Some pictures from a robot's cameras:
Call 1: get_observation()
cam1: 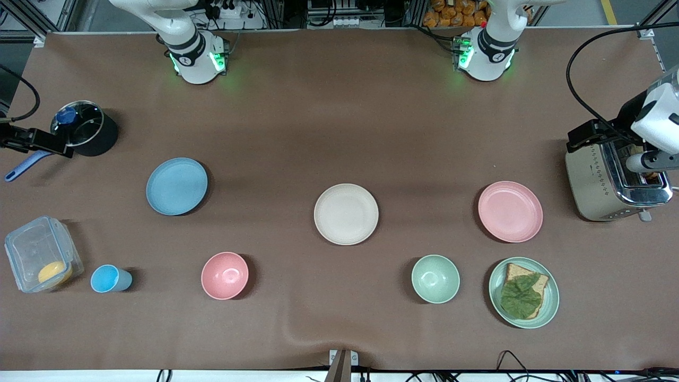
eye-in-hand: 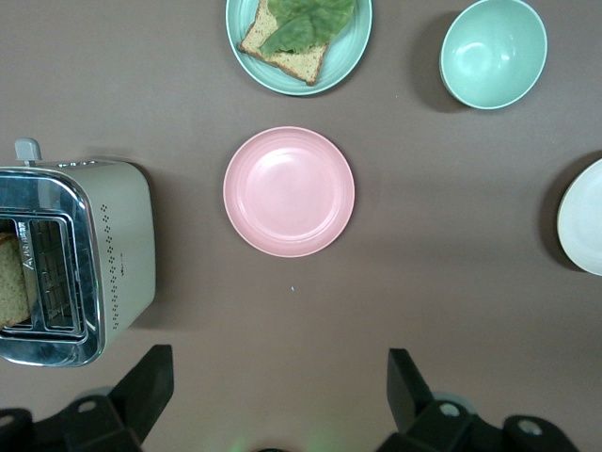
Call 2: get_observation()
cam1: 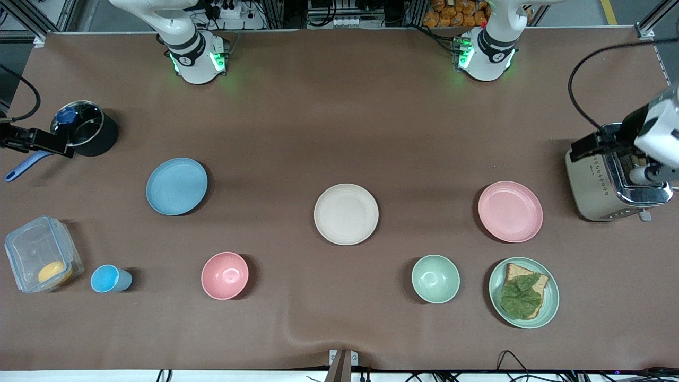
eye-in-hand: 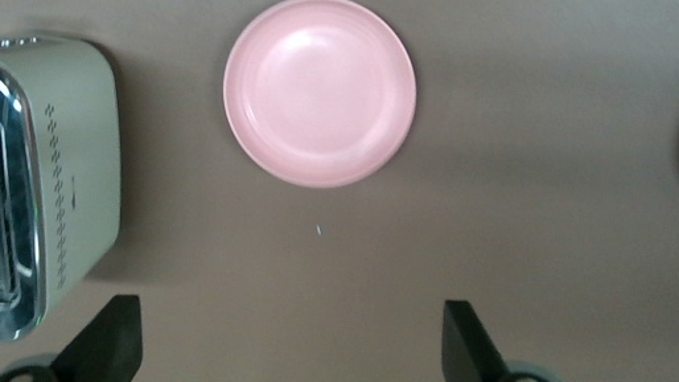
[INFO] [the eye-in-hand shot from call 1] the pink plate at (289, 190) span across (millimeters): 200
